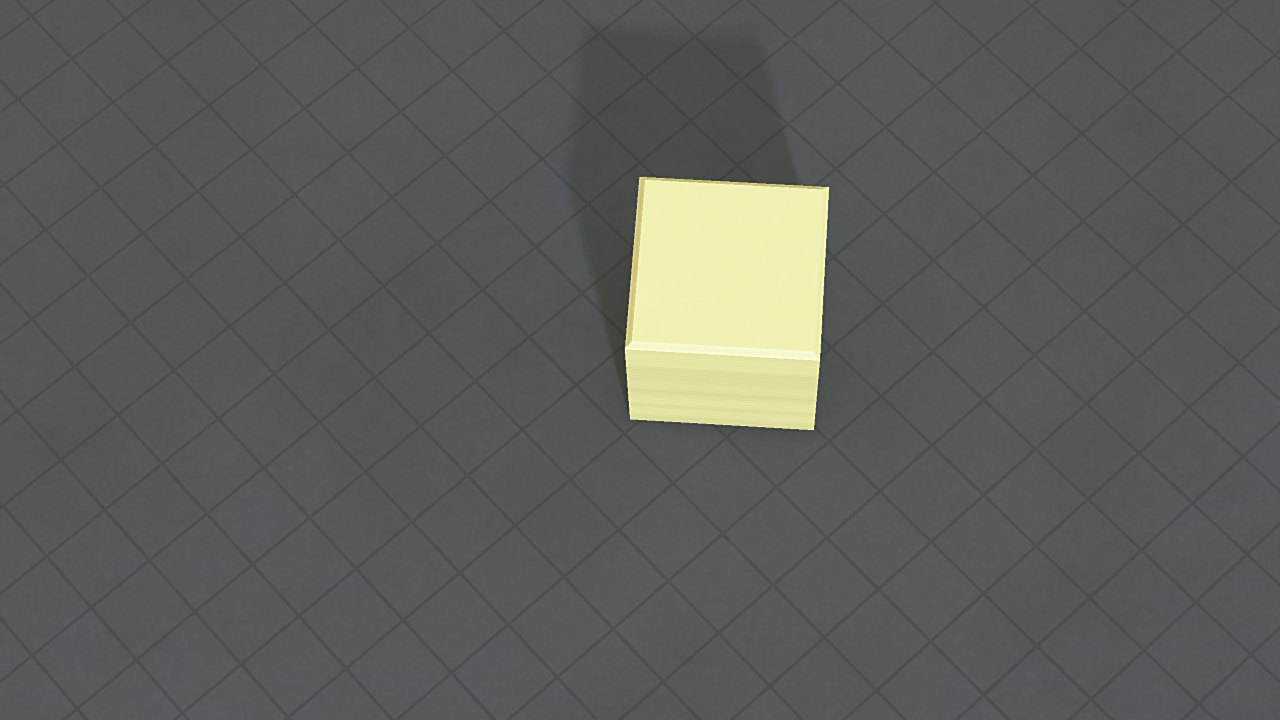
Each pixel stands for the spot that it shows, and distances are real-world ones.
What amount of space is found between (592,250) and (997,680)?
90mm

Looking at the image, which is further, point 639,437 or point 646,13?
point 646,13

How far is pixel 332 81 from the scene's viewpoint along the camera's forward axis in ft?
1.408

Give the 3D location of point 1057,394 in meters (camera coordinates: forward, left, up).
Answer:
(0.405, -0.062, -0.005)

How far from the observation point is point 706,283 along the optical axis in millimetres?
383

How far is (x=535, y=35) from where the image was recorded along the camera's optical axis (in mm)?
432

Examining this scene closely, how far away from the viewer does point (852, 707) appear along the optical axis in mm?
386

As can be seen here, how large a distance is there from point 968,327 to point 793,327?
1.59 inches

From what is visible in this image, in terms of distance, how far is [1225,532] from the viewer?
1.297 ft

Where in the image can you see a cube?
[726, 303]

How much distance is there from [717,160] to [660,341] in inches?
2.03

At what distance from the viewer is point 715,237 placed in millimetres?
386

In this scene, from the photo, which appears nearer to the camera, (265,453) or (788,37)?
(265,453)

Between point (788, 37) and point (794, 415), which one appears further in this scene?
point (788, 37)

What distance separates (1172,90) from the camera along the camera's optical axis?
425 mm

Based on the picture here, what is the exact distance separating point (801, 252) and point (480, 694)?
7.8 centimetres

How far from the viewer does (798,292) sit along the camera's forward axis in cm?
38.2

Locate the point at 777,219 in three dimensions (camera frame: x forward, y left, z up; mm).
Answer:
(387, -20, 20)
